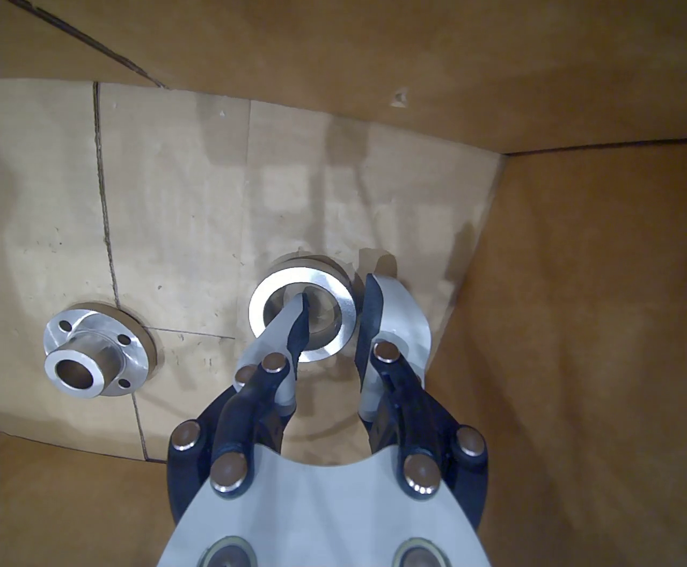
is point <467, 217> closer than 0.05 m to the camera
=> No
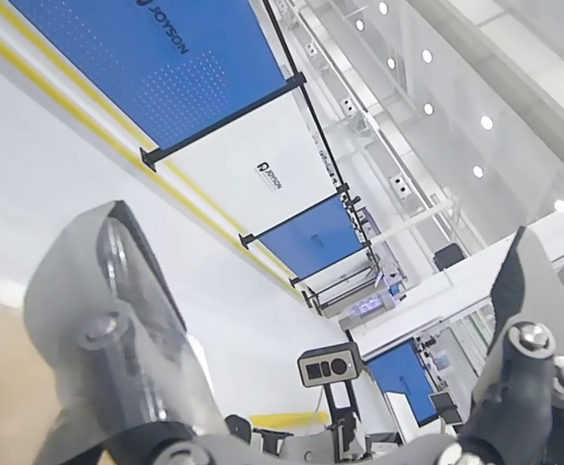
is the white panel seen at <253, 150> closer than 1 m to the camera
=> No
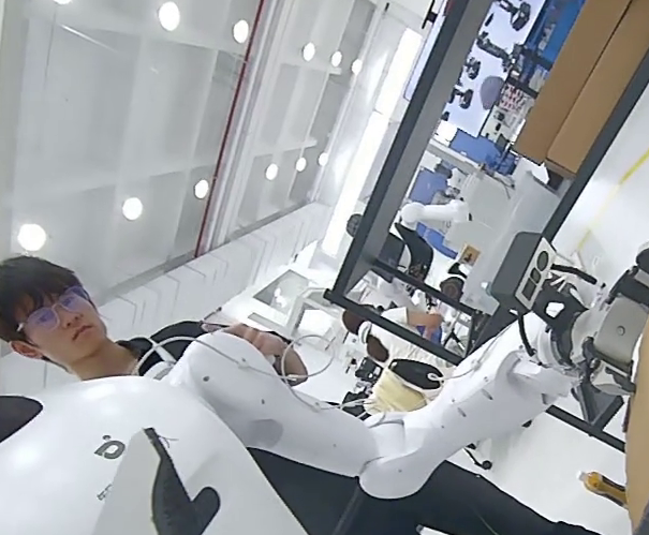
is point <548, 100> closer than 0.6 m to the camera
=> No
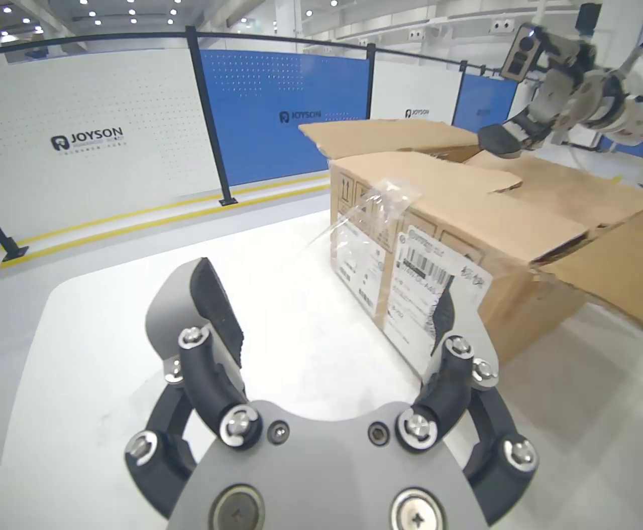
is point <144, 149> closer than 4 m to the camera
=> Yes
